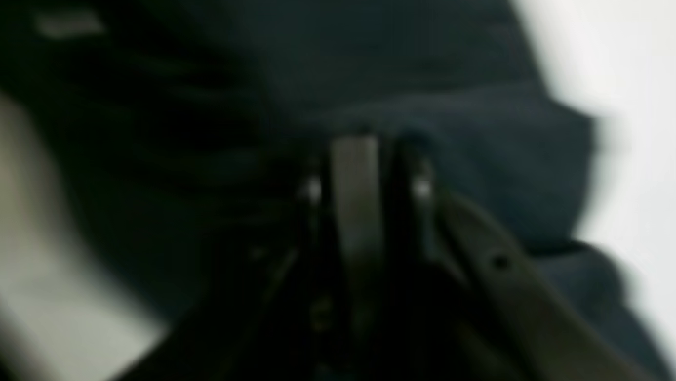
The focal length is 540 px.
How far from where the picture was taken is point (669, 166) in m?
0.25

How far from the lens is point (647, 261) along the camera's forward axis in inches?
9.24

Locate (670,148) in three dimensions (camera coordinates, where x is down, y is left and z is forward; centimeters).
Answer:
(-2.1, -16.7, 25.6)

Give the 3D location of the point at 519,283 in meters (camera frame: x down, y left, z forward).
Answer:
(0.014, -0.026, 0.075)

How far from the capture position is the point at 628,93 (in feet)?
0.88

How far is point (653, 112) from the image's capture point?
0.26 metres

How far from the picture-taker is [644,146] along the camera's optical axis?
25.7 centimetres

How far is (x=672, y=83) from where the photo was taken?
27.0 cm

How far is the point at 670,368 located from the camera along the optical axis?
0.698ft

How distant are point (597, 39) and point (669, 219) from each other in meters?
0.10

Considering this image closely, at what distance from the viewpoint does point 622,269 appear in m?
0.23

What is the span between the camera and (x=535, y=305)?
7.0cm

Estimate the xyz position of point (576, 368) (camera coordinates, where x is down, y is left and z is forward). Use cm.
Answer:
(2.0, -2.7, 5.8)
